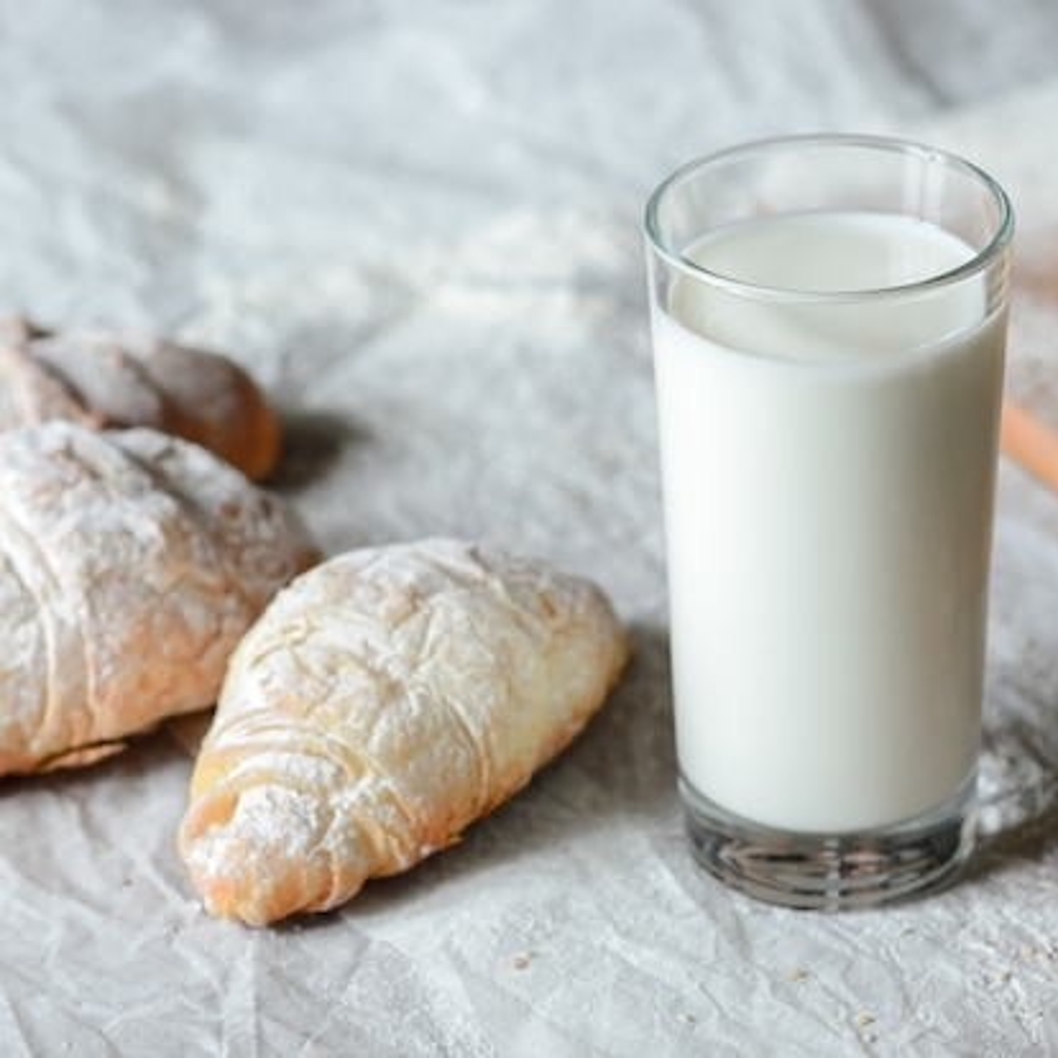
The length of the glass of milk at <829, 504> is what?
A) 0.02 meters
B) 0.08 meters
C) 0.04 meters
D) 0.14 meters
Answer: D
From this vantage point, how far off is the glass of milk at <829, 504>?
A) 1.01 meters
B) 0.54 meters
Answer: B
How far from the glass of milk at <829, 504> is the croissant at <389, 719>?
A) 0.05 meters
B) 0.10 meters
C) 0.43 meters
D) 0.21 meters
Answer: B
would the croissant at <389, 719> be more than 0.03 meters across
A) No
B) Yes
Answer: B
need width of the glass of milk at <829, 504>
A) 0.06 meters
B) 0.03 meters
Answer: A
